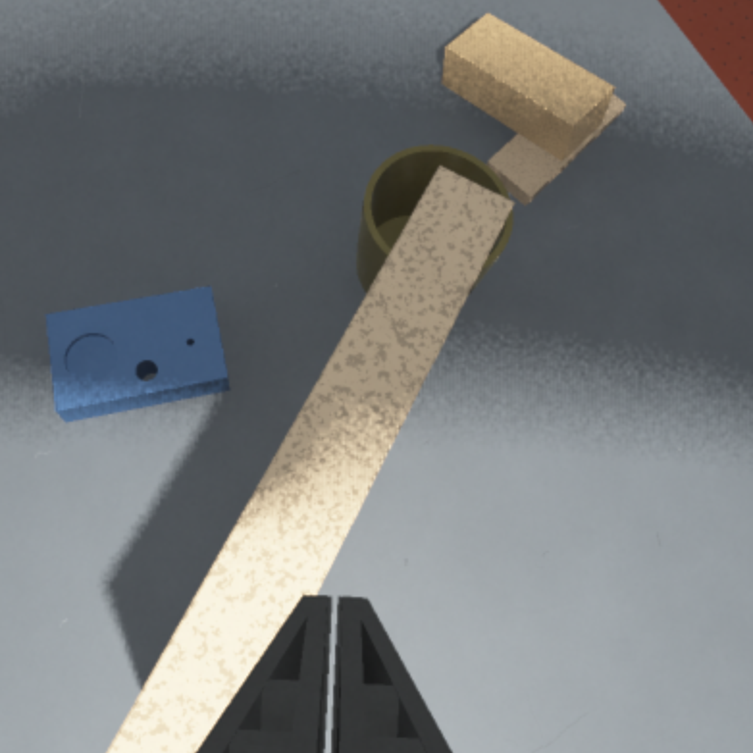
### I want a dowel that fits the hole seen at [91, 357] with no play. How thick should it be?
about 2.8 cm

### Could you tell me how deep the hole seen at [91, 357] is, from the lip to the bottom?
about 0.4 cm

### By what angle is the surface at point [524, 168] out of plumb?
about 90 deg

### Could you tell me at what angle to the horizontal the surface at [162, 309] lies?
about 0 deg

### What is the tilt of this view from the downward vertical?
about 19 deg

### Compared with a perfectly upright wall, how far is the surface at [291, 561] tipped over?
about 90 deg

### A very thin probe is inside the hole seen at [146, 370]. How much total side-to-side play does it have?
about 1.2 cm

